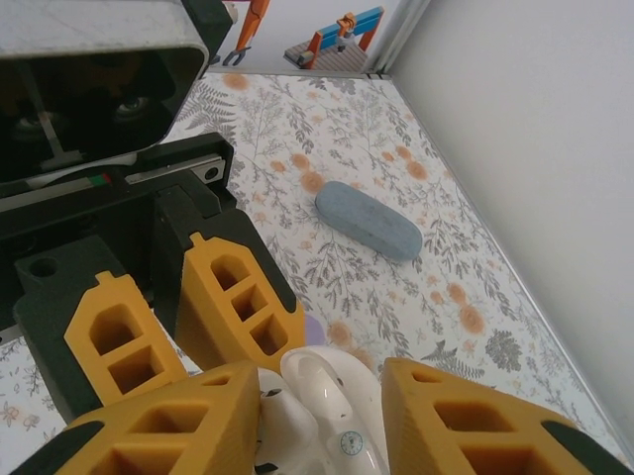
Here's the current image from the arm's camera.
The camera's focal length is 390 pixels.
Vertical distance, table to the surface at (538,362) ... 0.0 cm
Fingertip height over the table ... 32.0 cm
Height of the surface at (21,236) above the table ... 30.8 cm
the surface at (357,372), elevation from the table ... 31.4 cm
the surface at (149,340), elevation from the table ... 30.5 cm
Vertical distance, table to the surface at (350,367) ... 31.4 cm
